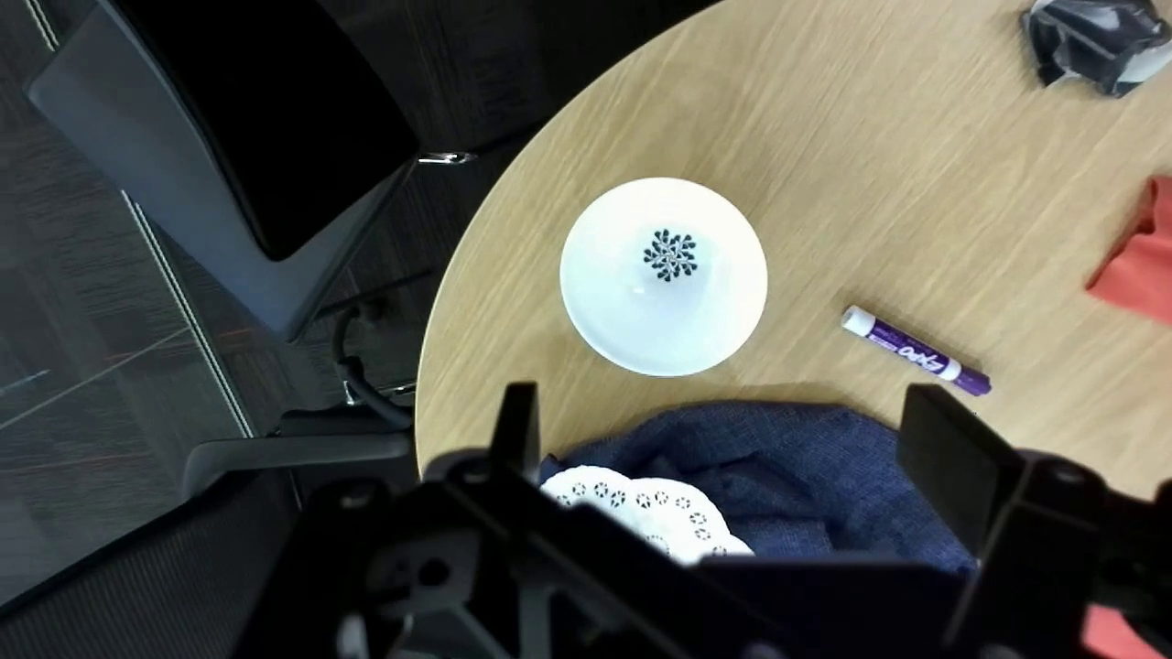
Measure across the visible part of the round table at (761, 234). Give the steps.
True size: about 46.5 cm
Edges: (470, 222), (1111, 249)
Apparent size = sqrt((1111 - 470)^2 + (249 - 222)^2) = 642 px
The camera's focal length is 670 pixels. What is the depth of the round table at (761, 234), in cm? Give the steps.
Distance = focal length * true size / apparent size = 670 * 46.5 / 642 = 48.5 cm
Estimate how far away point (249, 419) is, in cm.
171.2
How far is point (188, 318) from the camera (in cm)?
162.2
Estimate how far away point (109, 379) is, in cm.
175.8
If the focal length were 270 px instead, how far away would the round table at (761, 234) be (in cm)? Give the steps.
Distance = focal length * true size / apparent size = 270 * 46.5 / 642 = 19.6 cm
